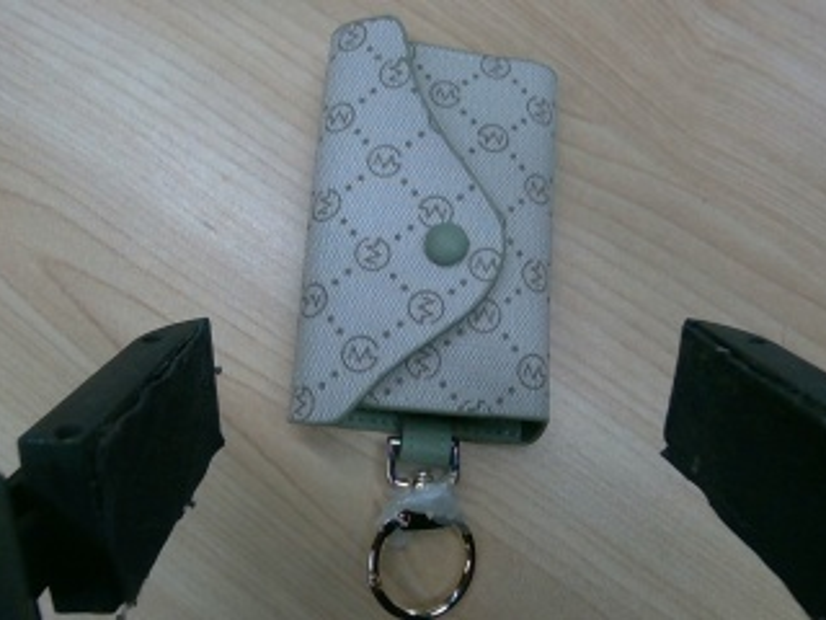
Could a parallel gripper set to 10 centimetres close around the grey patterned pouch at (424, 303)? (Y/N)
Y

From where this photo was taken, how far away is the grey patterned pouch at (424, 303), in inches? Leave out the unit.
5.1

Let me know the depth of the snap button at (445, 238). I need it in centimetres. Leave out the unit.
13.2

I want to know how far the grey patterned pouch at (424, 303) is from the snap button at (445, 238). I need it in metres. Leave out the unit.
0.016

